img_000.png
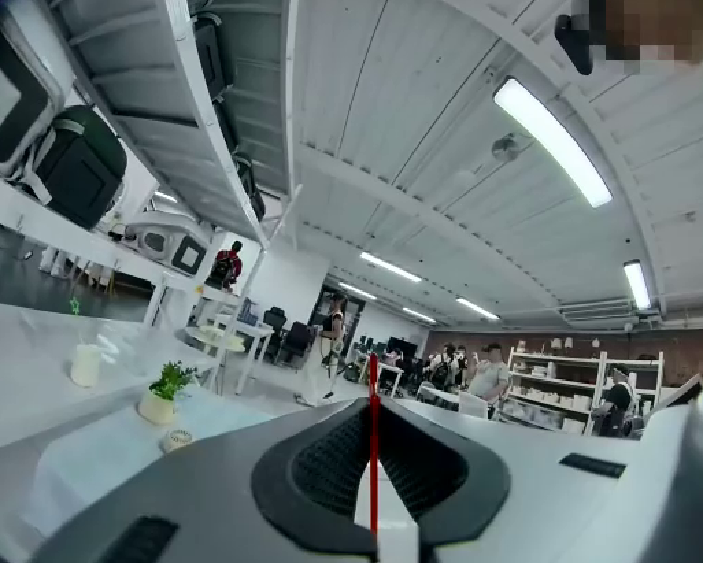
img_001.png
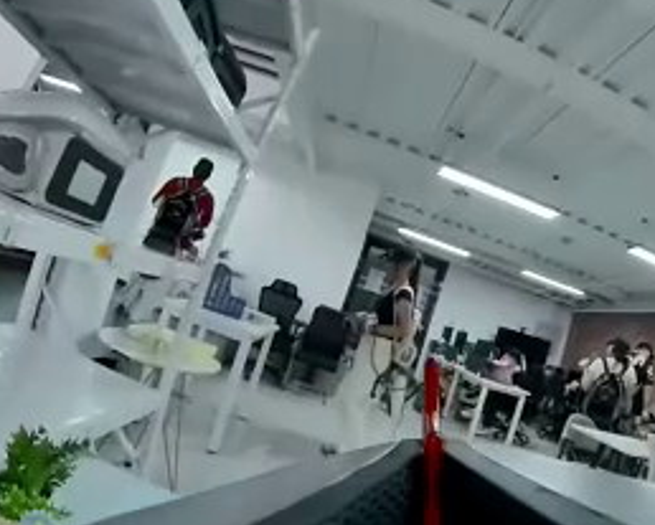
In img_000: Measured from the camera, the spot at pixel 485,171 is 5.6 feet away.
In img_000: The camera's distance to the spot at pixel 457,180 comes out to 5.4 feet.
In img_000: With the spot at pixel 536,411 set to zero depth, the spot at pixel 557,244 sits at -1.9 feet.
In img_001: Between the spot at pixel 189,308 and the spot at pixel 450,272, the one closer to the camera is the spot at pixel 189,308.
